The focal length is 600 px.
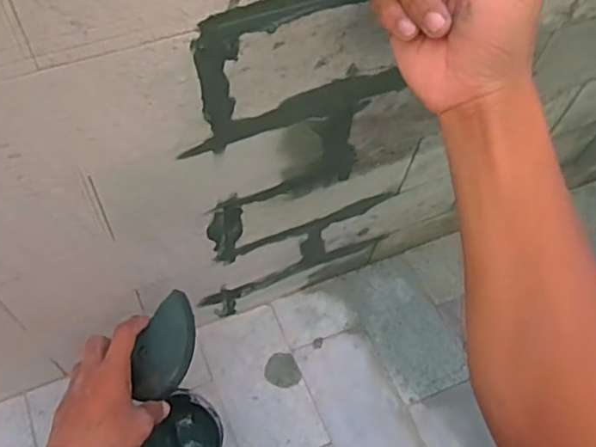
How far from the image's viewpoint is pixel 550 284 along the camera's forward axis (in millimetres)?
316

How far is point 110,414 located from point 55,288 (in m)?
0.12

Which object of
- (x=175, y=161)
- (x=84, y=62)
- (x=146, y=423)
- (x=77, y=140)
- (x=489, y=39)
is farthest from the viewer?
(x=146, y=423)

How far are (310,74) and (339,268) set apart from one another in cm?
38.2

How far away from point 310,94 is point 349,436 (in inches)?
16.93

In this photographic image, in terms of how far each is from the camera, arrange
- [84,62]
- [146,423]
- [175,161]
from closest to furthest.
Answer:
[84,62] → [175,161] → [146,423]

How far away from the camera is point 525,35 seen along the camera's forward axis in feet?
0.98

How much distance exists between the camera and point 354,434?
0.70 meters

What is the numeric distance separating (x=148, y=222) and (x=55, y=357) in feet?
0.79

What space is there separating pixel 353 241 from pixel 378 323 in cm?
12.3

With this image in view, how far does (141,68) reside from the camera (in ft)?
1.15

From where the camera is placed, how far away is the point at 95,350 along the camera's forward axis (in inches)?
20.80

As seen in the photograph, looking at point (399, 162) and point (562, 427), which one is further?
point (399, 162)

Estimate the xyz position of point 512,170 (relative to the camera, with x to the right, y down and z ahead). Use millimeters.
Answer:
(113, -28, 320)

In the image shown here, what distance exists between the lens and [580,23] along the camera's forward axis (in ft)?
1.74

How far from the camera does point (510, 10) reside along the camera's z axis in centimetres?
28.8

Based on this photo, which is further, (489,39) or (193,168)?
(193,168)

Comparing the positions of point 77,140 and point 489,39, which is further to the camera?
point 77,140

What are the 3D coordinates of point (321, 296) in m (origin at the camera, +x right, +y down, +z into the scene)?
(0.030, 0.095, 0.773)

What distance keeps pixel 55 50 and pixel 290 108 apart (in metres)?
0.18

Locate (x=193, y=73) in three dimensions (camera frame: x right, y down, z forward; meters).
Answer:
(-0.066, -0.094, 0.371)

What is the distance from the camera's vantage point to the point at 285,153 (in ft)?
1.62

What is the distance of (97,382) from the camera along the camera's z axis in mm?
498
